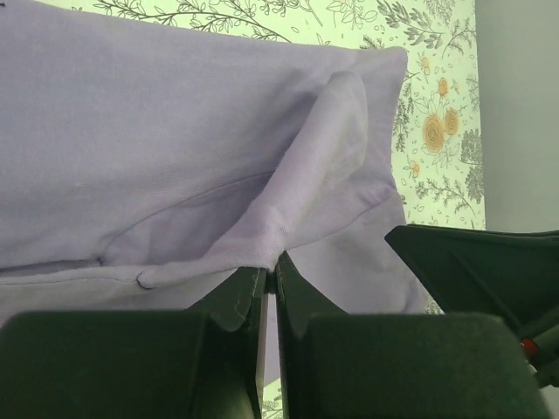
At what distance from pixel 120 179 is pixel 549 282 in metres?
0.21

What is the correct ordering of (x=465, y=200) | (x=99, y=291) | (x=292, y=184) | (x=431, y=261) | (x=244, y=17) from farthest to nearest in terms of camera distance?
1. (x=465, y=200)
2. (x=244, y=17)
3. (x=431, y=261)
4. (x=292, y=184)
5. (x=99, y=291)

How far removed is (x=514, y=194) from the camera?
0.42 m

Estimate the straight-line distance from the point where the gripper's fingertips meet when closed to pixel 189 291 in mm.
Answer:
49

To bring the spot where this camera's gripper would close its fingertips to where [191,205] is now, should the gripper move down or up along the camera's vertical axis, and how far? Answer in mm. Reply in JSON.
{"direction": "up", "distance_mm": 22}

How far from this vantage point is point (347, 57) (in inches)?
10.36

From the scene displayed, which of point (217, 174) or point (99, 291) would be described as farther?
point (217, 174)

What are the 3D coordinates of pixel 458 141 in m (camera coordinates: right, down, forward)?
(0.208, -0.079, 0.381)

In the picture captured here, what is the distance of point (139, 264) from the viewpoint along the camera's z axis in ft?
0.57

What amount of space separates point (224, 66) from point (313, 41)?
83 millimetres

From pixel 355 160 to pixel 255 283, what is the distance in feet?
0.45

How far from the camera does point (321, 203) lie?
0.786 feet

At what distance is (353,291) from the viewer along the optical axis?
26.7 centimetres

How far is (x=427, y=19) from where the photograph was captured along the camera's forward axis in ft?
1.12

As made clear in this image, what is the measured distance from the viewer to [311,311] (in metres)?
0.08

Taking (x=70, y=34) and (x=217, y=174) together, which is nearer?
(x=70, y=34)

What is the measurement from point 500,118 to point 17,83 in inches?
19.09

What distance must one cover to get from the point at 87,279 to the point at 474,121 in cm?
43.5

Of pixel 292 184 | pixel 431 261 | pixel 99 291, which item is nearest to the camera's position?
pixel 99 291

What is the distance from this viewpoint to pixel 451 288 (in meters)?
0.18

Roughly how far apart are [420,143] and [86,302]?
31.5 centimetres

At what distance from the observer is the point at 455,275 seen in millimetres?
183

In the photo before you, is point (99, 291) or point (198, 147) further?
point (198, 147)

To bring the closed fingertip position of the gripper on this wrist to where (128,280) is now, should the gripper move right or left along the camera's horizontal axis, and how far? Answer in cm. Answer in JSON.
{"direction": "left", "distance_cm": 6.4}

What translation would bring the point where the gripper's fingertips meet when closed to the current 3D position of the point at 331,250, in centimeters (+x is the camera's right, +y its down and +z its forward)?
(4.5, 1.0, 10.5)

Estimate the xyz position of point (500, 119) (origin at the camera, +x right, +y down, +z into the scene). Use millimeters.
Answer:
(284, -116, 421)

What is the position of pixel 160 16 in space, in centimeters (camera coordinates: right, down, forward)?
(-6.2, -10.8, 18.6)
